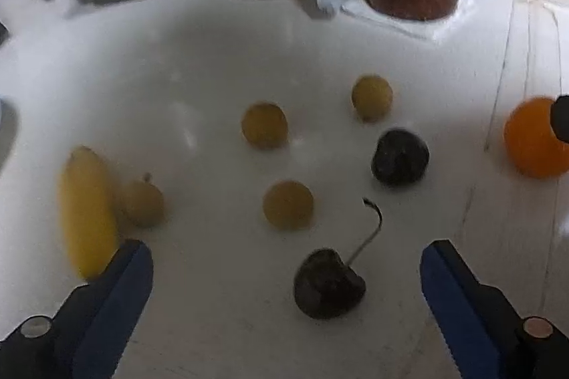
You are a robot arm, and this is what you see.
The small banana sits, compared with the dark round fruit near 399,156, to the left in the photo.
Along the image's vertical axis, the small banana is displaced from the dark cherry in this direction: up.
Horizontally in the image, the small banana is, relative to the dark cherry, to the left.
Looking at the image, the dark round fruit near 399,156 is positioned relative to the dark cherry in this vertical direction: up.
